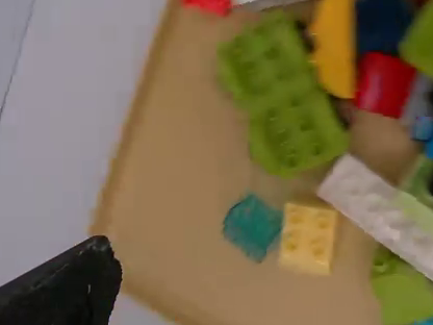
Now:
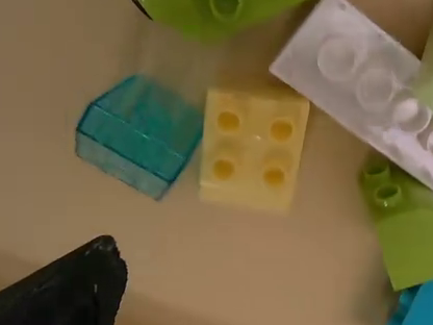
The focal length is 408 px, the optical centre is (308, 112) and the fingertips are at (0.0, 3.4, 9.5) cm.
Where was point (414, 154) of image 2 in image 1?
[403, 245]
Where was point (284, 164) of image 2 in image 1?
[323, 244]
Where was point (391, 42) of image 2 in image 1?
[379, 179]
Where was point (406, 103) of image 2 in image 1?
[392, 213]
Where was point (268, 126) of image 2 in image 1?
[315, 223]
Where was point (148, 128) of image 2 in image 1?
[257, 222]
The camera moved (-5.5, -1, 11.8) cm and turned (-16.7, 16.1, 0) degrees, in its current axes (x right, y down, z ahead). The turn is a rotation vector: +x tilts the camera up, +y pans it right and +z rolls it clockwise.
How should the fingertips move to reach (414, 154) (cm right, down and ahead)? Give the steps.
Match in image 1: (403, 245)
Lens distortion: small
Corrected for the turn = (403, 245) rotated by (16.7, -16.1, 0) degrees = (284, 119)
Shift in x = 284 - 414 = -130 px
Pixels from centre = 284 - 308 = -24 px
Depth = (focal length × move right - pixels from centre × move ahead) / shift = (408 × (-5.5) - (-24) × 11.8) / (-130) = (-2244 - (-283.2)) / (-130) = -1960.8 / (-130) = 15.1 cm
Right of the camera = (x - centre x) × depth / focal length = (414 - 308) × 15.1 / 408 = 3.9 cm
Down from the camera = (y - centre y) × depth / focal length = (154 - 112) × 15.1 / 408 = 1.6 cm
Offset = (right, down, depth) - fingertips = (3.9, 1.6, 15.1) - (0.0, 3.4, 9.5) = (3.9, -1.8, 5.6) cm
Is that point where the fingertips would close? no
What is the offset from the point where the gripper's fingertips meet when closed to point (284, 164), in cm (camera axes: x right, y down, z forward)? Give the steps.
Match in image 1: (323, 244)
Lens distortion: small
Corrected for the turn = (323, 244) rotated by (16.7, -16.1, 0) degrees = (208, 122)
Shift in x = 208 - 284 = -76 px
Pixels from centre = 208 - 308 = -100 px
Depth = (focal length × move right - pixels from centre × move ahead) / shift = (408 × (-5.5) - (-100) × 11.8) / (-76) = (-2244 - (-1180)) / (-76) = -1064 / (-76) = 14.0 cm
Right of the camera = (x - centre x) × depth / focal length = (284 - 308) × 14.0 / 408 = -0.8 cm
Down from the camera = (y - centre y) × depth / focal length = (164 - 112) × 14.0 / 408 = 1.8 cm
Offset = (right, down, depth) - fingertips = (-0.8, 1.8, 14.0) - (0.0, 3.4, 9.5) = (-0.8, -1.6, 4.5) cm
Is that point where the fingertips would close? no
